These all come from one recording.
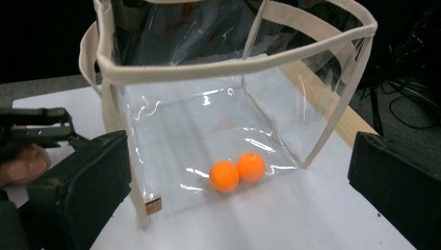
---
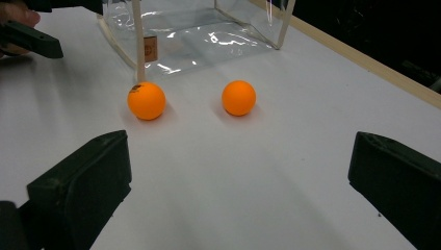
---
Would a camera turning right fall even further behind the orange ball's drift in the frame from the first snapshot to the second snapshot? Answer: Yes.
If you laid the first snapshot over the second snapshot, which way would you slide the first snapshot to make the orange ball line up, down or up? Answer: Up.
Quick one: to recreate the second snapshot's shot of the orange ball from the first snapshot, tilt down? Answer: Yes.
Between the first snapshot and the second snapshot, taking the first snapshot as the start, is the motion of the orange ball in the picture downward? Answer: No.
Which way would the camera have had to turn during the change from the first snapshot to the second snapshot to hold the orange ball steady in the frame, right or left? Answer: Left.
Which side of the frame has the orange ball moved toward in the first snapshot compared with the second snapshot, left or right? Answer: Right.
